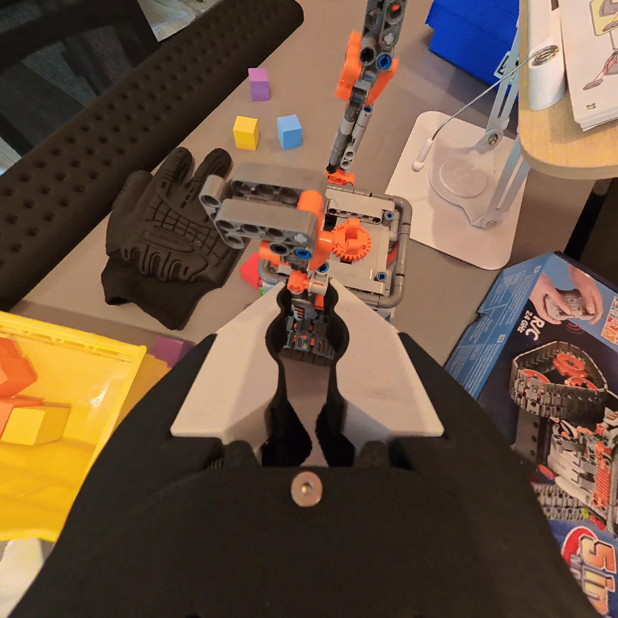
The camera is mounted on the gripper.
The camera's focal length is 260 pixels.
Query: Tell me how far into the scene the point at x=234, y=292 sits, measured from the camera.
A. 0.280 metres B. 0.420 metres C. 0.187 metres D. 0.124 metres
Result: A. 0.280 metres
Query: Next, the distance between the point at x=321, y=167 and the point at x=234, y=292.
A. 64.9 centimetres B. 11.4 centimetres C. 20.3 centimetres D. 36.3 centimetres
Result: C. 20.3 centimetres
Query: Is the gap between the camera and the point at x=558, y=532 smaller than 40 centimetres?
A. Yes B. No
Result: A. Yes
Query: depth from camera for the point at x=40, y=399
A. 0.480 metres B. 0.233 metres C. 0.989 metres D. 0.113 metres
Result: B. 0.233 metres
